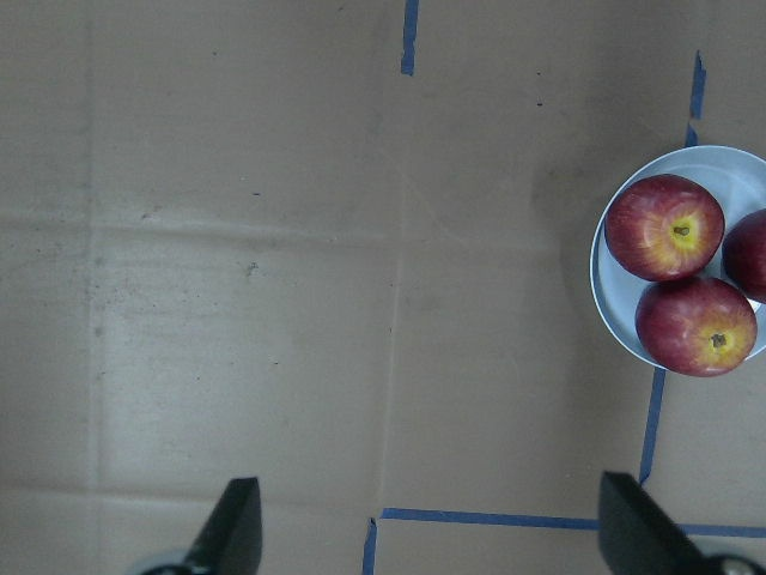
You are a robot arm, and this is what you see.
Could you estimate how far the plate at (735, 179) is from the fingertips of the gripper, in cm? No need to be exact. Return JSON.
Answer:
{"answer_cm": 43}
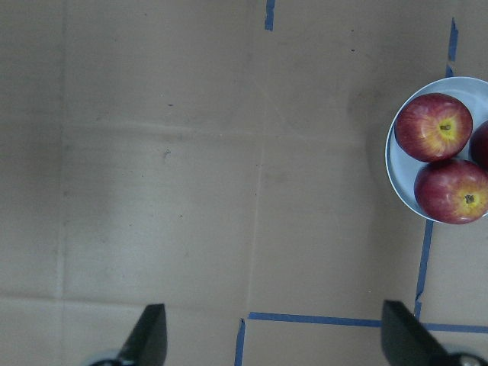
Could you estimate how far the plate at (396, 174) is from the fingertips of the gripper, in cm? No need to be exact. Return JSON.
Answer:
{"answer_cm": 35}
